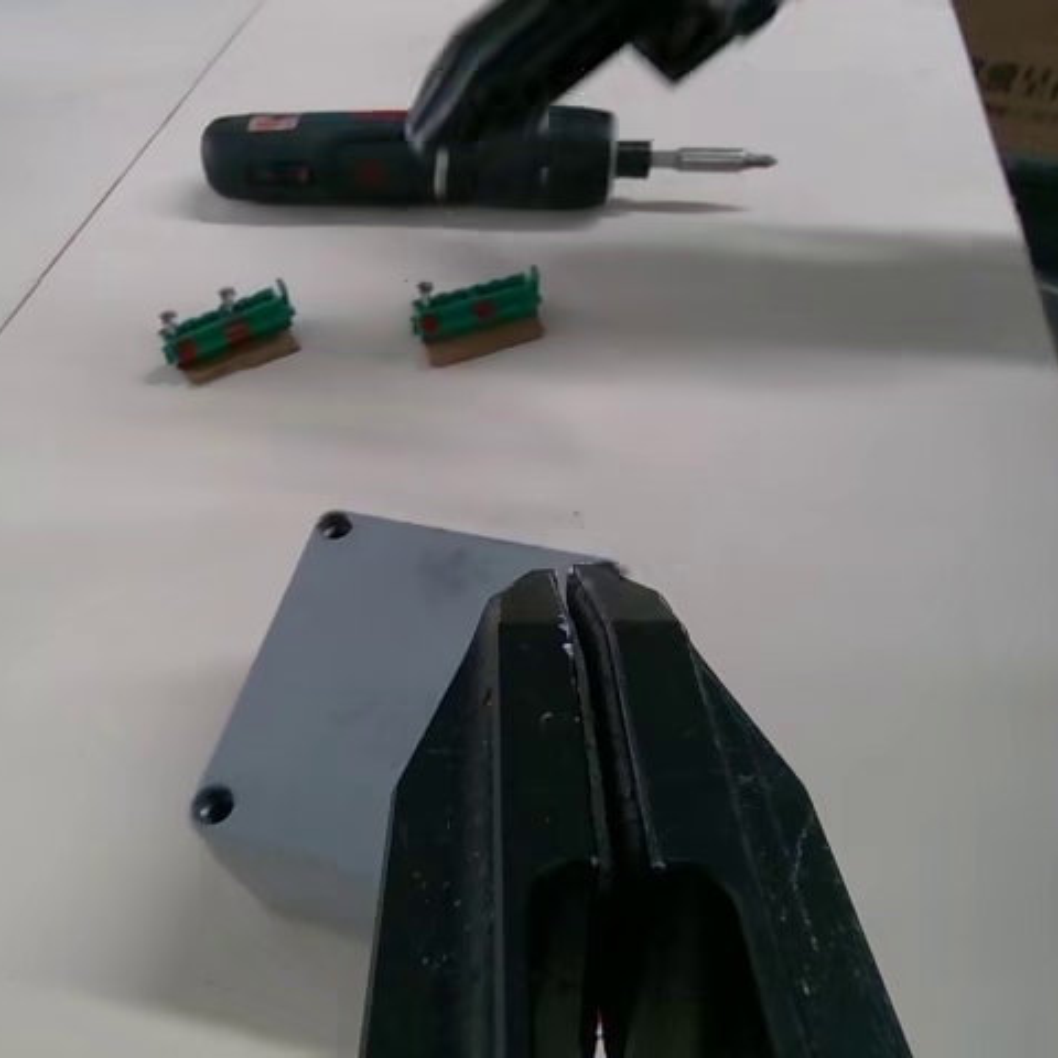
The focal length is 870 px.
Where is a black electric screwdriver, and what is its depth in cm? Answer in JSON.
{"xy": [289, 159], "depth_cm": 35.5}
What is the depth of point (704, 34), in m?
0.233
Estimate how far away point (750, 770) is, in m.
0.064
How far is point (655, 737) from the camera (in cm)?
6.5
